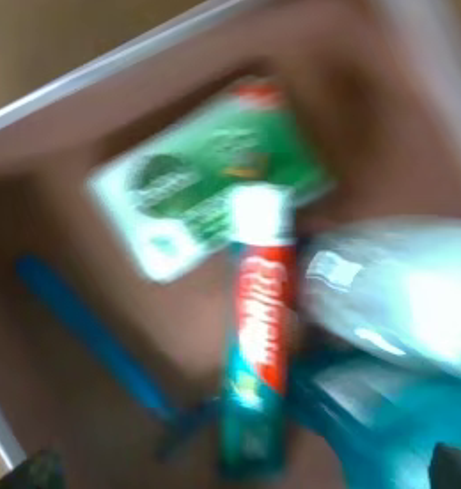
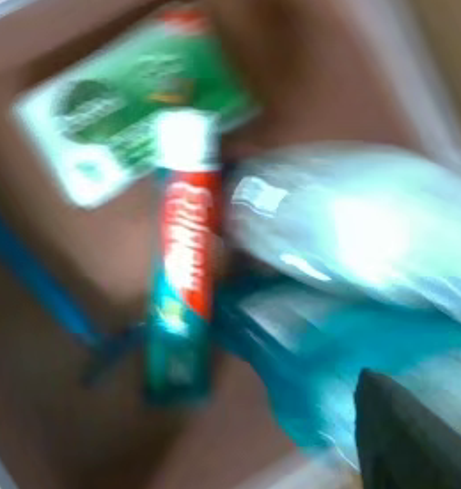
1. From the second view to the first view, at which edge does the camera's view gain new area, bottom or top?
top
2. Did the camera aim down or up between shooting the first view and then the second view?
down
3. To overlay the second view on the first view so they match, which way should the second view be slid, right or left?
right
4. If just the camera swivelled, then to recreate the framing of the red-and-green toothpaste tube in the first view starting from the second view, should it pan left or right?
left
